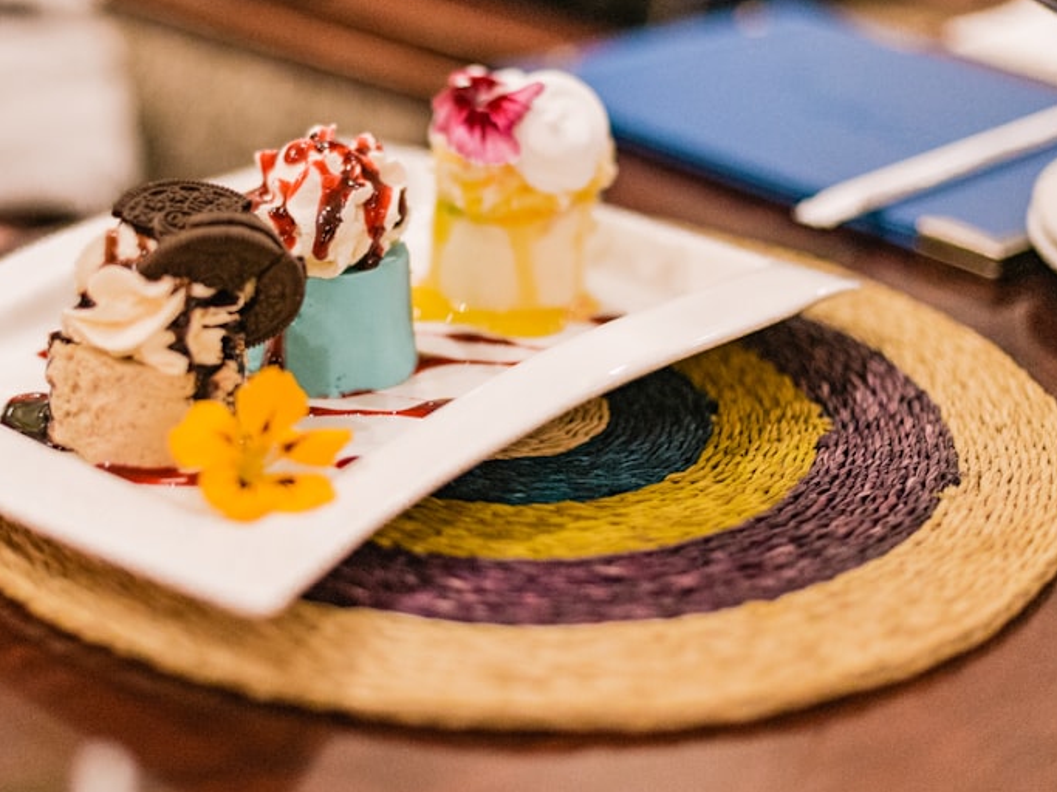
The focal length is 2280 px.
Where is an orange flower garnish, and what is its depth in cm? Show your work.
Pixel: (257, 449)
Endpoints: (167, 438), (335, 458)
Span in the image = sqrt((335 - 167)**2 + (458 - 438)**2) = 169 px
Physical span ~ 5.0 cm
Distance = focal length * physical span / span in the image = 2280 * 5.0 / 169 = 67.5 cm
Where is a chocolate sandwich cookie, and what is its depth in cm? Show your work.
Pixel: (234, 266)
Endpoints: (172, 234), (304, 300)
Span in the image = sqrt((304 - 172)**2 + (300 - 234)**2) = 148 px
Physical span ~ 4.4 cm
Distance = focal length * physical span / span in the image = 2280 * 4.4 / 148 = 67.8 cm
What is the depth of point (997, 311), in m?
0.839
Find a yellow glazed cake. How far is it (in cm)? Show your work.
Pixel: (516, 200)
Endpoints: (499, 333), (528, 73)
Span in the image = sqrt((528 - 499)**2 + (333 - 73)**2) = 262 px
Physical span ~ 9.2 cm
Distance = focal length * physical span / span in the image = 2280 * 9.2 / 262 = 80.1 cm
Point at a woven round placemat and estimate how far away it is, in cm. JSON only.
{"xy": [649, 542], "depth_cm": 66.8}
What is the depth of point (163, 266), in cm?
67.9
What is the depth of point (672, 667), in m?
0.612
